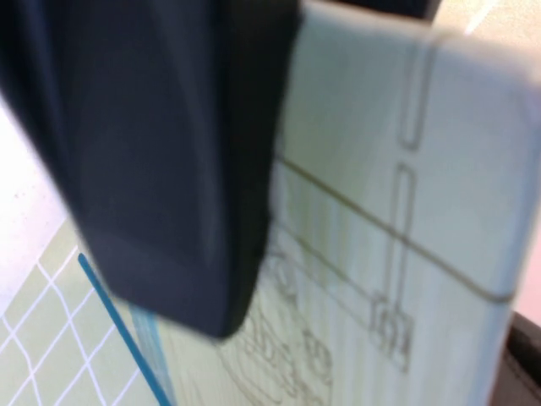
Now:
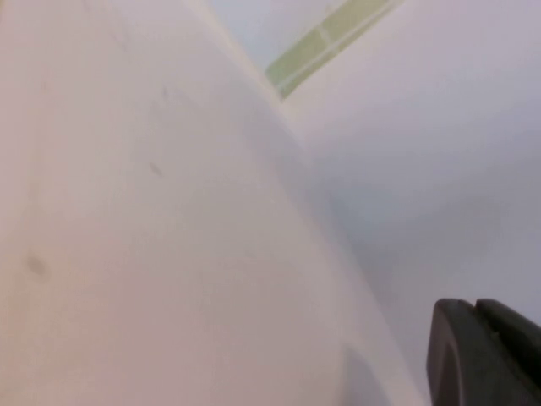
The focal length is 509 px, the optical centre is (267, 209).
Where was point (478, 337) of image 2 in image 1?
on the gripper
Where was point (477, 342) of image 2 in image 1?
on the gripper
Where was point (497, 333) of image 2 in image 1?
on the gripper
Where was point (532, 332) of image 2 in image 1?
on the gripper
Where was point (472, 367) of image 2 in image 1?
on the gripper
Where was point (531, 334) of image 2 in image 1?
on the gripper
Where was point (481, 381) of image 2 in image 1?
on the gripper
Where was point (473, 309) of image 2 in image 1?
on the gripper
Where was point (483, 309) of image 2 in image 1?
on the gripper
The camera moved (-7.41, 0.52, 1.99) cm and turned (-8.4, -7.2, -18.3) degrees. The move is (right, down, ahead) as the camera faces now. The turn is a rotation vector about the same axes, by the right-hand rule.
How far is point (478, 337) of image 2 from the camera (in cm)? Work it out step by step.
Same point in image 1: it moves with the camera, so can't triangulate
Estimated depth ~ 9.2 cm
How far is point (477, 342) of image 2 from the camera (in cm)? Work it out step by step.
Same point in image 1: it moves with the camera, so can't triangulate
Estimated depth ~ 9.0 cm
